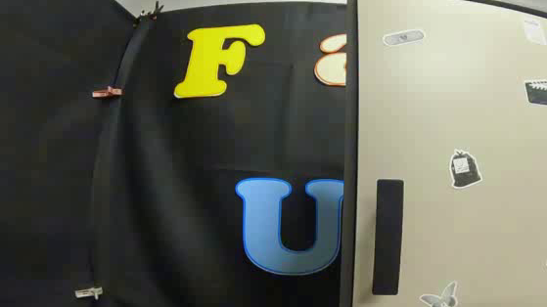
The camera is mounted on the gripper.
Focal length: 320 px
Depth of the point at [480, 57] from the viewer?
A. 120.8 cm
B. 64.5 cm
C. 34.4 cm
C
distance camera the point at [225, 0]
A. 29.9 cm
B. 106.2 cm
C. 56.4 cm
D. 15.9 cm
B
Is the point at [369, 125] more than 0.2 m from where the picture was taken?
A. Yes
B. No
A
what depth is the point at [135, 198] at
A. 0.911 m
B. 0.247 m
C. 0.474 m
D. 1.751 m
A
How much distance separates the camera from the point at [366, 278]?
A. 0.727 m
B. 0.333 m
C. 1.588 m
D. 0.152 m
B
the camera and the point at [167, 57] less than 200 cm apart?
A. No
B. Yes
B
